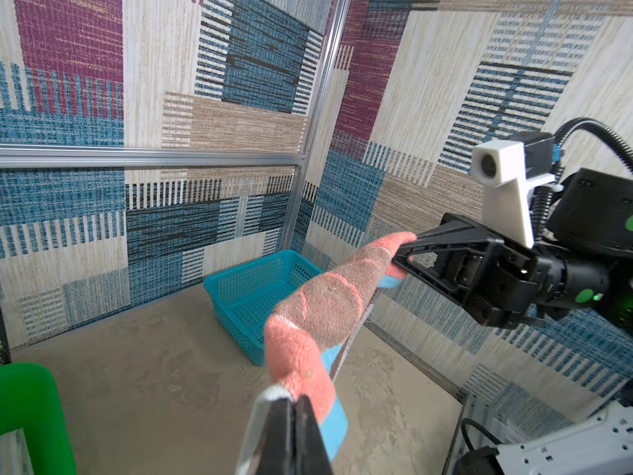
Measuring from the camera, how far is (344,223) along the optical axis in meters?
0.912

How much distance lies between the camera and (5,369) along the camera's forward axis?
382 mm

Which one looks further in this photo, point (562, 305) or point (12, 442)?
point (12, 442)

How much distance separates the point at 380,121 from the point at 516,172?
0.600m

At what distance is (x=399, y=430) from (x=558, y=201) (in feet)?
1.828

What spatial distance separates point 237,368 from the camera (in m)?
0.617

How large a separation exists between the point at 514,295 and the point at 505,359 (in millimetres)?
619

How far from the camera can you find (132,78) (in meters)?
0.467

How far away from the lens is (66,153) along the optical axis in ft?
1.371

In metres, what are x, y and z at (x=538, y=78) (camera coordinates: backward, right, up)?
(-0.560, 0.439, 0.297)

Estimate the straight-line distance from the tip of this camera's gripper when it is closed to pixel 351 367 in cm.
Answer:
68.8

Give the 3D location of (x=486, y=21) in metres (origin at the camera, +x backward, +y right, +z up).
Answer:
(-0.586, 0.360, 0.431)

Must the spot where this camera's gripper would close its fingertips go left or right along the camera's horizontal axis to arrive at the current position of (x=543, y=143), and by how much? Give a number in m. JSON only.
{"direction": "right", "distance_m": 0.184}

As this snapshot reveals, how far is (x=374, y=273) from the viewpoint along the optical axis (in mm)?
209

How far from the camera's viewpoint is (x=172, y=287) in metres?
0.766

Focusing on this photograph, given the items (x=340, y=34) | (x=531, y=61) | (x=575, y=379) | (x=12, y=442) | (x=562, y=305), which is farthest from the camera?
(x=340, y=34)

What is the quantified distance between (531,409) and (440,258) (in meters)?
0.690

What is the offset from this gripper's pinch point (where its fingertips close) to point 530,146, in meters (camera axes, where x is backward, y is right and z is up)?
(-0.123, 0.173, 0.114)

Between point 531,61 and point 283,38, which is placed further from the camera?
point 283,38

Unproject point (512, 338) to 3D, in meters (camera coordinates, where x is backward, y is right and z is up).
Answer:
(-0.689, 0.469, -0.226)

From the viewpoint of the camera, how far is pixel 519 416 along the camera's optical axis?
72.3 cm

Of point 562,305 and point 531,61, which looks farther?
point 531,61

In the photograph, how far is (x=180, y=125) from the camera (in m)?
0.575

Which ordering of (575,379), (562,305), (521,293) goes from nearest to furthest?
(521,293), (562,305), (575,379)

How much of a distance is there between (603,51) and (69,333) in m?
1.176

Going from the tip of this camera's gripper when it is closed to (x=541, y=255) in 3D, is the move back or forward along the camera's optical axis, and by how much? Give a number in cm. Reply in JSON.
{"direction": "forward", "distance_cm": 13.2}

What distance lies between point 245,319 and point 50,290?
0.437m
